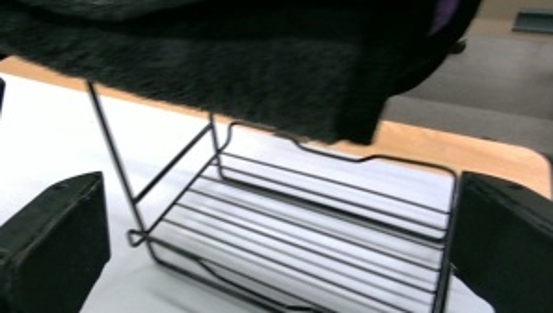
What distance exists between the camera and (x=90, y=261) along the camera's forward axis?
0.267 feet

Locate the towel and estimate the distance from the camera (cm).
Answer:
(203, 23), 10.6 cm

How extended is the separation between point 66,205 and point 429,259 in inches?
11.14

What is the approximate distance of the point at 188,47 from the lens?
108 millimetres

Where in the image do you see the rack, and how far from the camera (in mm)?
[313, 256], 309 mm

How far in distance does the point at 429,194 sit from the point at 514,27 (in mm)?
1119

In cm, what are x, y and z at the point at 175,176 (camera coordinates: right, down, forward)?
(-9.7, 1.9, 38.4)

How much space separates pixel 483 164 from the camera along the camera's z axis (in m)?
0.405

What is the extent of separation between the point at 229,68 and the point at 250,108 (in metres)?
0.012

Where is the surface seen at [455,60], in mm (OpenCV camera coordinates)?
(769, -415, 1827)

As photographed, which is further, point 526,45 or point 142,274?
point 526,45

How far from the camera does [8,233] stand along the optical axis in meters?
0.064

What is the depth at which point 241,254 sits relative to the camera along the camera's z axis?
311mm

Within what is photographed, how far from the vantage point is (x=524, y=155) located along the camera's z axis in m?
0.415

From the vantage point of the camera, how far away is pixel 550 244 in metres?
0.071

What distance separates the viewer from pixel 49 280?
65 millimetres

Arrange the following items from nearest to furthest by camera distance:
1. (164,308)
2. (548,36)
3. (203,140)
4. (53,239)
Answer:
(53,239)
(164,308)
(203,140)
(548,36)

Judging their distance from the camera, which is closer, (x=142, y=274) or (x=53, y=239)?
(x=53, y=239)
